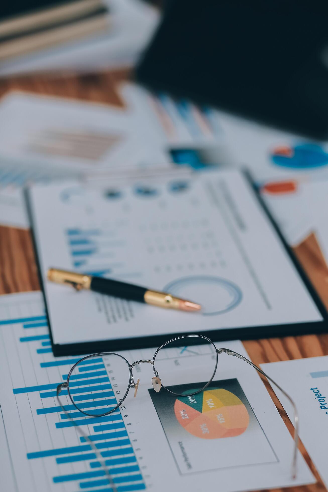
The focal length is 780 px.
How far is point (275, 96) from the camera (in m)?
0.83
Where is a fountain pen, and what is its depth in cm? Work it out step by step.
Location: (120, 290)
Edge pixels: (48, 272), (199, 308)
Apparent size = sqrt((199 - 48)^2 + (308 - 272)^2) = 155 px
Actual size: about 12.1 cm
Depth = focal length * actual size / apparent size = 780 * 12.1 / 155 = 60.9 cm
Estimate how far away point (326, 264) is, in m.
0.66
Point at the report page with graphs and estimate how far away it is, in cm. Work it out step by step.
Location: (165, 257)
Edge pixels: (35, 241), (299, 273)
Apparent size = sqrt((299 - 35)^2 + (273 - 241)^2) = 266 px
Actual size: about 22.2 cm
Depth = focal length * actual size / apparent size = 780 * 22.2 / 266 = 65.1 cm
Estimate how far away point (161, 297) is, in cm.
59.6
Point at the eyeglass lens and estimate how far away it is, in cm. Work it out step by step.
Location: (99, 385)
Edge pixels: (74, 417), (119, 356)
Apparent size = sqrt((119 - 74)^2 + (417 - 356)^2) = 76 px
Actual size: about 5.3 cm
Depth = focal length * actual size / apparent size = 780 * 5.3 / 76 = 54.4 cm
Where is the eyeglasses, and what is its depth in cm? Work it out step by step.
Location: (118, 378)
Edge pixels: (57, 388), (263, 372)
Apparent size = sqrt((263 - 57)^2 + (388 - 372)^2) = 207 px
Actual size: about 14.6 cm
Depth = focal length * actual size / apparent size = 780 * 14.6 / 207 = 55.0 cm
